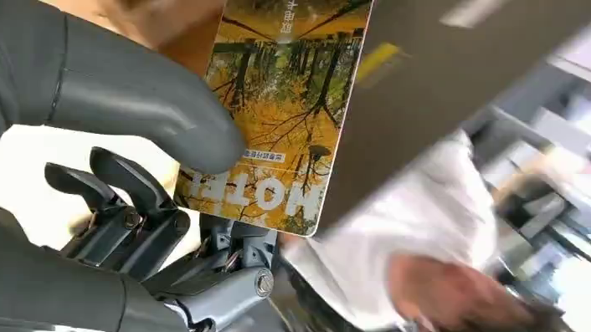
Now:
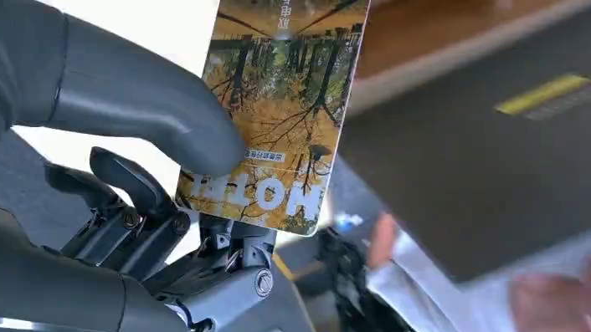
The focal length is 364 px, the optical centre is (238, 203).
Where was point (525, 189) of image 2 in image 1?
[361, 148]
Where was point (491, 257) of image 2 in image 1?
[339, 210]
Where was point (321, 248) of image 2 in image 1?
hidden
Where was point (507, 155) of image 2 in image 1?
[348, 121]
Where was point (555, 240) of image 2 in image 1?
[380, 185]
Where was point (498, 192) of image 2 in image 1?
[342, 155]
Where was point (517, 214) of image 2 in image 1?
[356, 170]
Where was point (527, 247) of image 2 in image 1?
[362, 195]
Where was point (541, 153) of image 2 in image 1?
[371, 115]
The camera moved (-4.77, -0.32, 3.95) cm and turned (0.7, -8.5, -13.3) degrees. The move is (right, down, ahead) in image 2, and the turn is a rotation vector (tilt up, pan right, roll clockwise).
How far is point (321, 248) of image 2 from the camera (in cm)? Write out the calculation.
In image 1: hidden, so can't triangulate
Depth by eye ≈ 226.4 cm
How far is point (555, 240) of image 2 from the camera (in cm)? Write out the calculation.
In image 1: (380, 185)
Lens distortion: small
With the camera's turn undone = (380, 185) rotated by (-0.7, 8.5, 13.3) degrees = (446, 230)
Disparity in x = 446 − 555 = -109 px
Pixels from centre = 446 − 238 = 208 px
Depth = (focal length × move right − pixels from centre × move ahead) ÷ disparity = (364 × (-4.77) − 208 × 3.95) ÷ (-109) = (-1736.28 − 821.6) ÷ (-109) = -2557.88 ÷ (-109) = 23.5 cm
